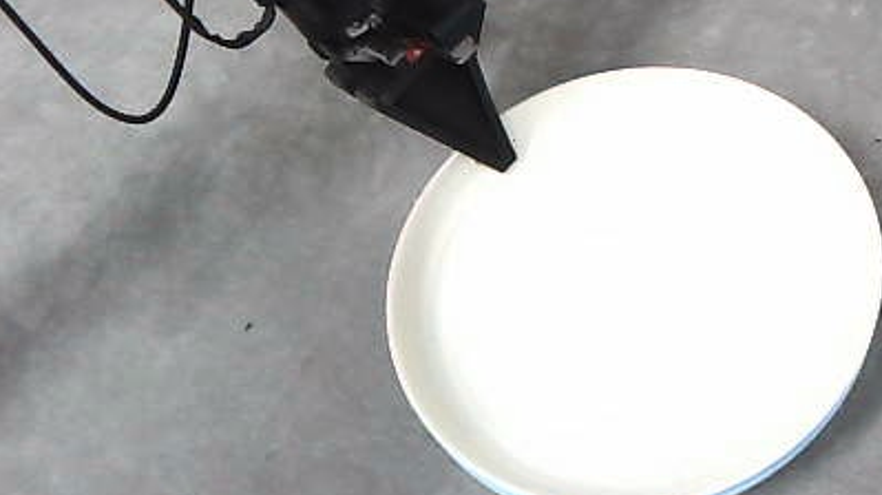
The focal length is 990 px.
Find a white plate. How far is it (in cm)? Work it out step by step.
Location: (633, 314)
Endpoints: (446, 448), (831, 140)
Size in pixels = sqrt((831 - 446)**2 + (448 - 140)**2) = 493 px
True size ~ 20.2 cm
Depth = focal length * true size / size in pixels = 990 * 20.2 / 493 = 40.6 cm
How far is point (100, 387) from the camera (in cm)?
49.6
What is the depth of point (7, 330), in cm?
53.4
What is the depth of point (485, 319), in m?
0.443
